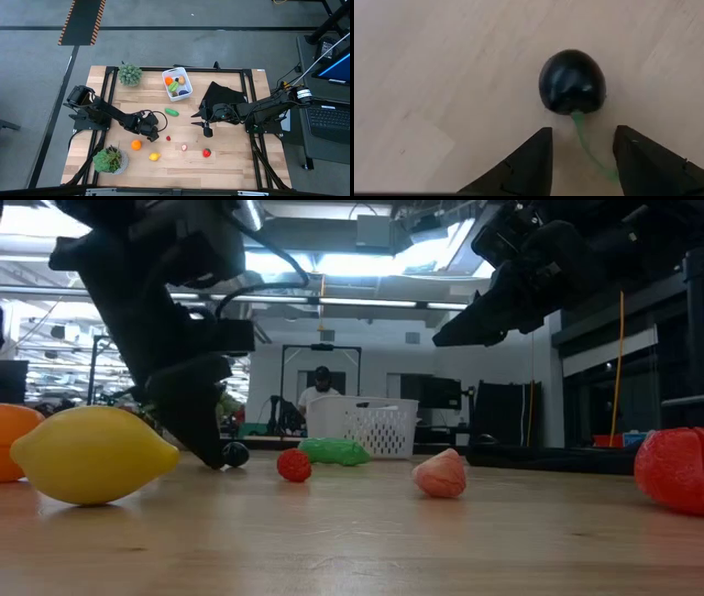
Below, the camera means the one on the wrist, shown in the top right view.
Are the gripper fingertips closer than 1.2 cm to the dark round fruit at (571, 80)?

no

